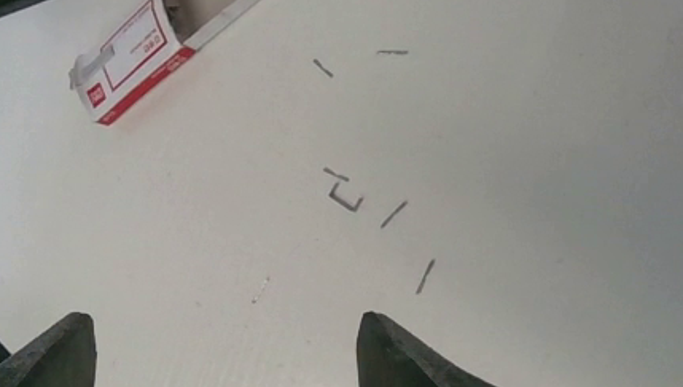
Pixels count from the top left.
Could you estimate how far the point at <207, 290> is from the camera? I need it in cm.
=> About 28 cm from the camera.
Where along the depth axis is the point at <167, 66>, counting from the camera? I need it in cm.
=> 32 cm or so.
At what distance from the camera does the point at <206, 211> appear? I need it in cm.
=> About 29 cm.
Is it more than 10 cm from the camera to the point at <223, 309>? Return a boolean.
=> true
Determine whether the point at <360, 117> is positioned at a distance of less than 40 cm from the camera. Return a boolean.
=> true
